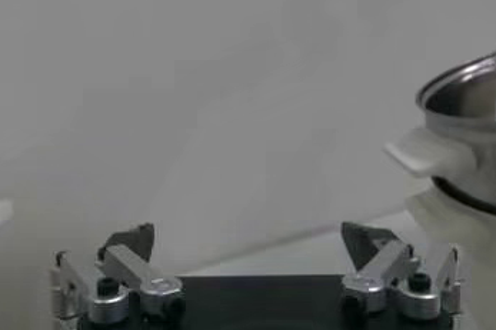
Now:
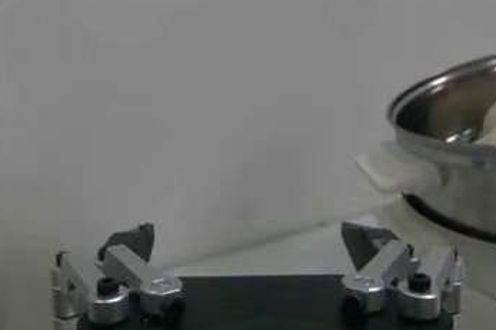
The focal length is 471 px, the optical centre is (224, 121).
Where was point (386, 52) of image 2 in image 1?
[412, 46]
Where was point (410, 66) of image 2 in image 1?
[437, 60]
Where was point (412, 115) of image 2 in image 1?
[444, 103]
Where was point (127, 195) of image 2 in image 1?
[153, 193]
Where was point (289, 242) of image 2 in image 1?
[315, 240]
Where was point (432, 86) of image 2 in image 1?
[463, 73]
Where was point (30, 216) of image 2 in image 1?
[57, 214]
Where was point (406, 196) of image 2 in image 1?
[439, 181]
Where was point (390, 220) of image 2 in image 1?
[422, 208]
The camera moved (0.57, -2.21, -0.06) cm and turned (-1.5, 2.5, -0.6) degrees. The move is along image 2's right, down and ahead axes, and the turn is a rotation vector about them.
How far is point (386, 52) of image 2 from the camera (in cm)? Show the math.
In image 1: (412, 46)
Lens distortion: small
Corrected for the turn = (412, 46) rotated by (1.5, -2.5, 0.6) degrees = (390, 36)
Parallax in y = 36 - 52 = -16 px
Pixels from centre = 36 - 121 = -85 px
Depth = (focal length * move down - pixels from centre * move ahead) / parallax = (471 * (-2.21) - (-85) * (-0.06)) / (-16) = (-1040.91 - 5.1) / (-16) = -1046.01 / (-16) = 65.4 cm
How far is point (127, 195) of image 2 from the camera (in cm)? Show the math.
In image 1: (153, 193)
Lens distortion: small
Corrected for the turn = (153, 193) rotated by (1.5, -2.5, 0.6) degrees = (131, 180)
Parallax in y = 180 - 195 = -15 px
Pixels from centre = 180 - 121 = 59 px
Depth = (focal length * move down - pixels from centre * move ahead) / parallax = (471 * (-2.21) - 59 * (-0.06)) / (-15) = (-1040.91 - (-3.54)) / (-15) = -1037.37 / (-15) = 69.2 cm
